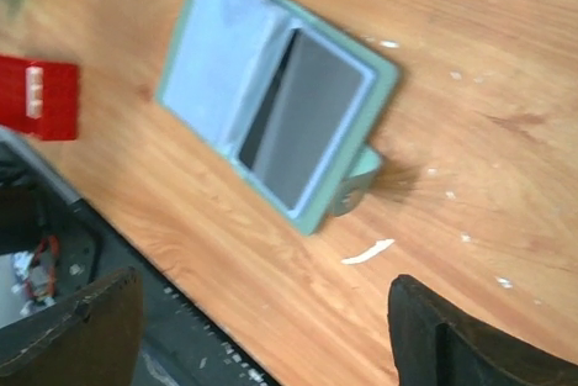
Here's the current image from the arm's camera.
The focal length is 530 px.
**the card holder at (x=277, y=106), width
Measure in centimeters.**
9.8 centimeters

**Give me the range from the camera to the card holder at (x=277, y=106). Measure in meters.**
About 0.295 meters from the camera.

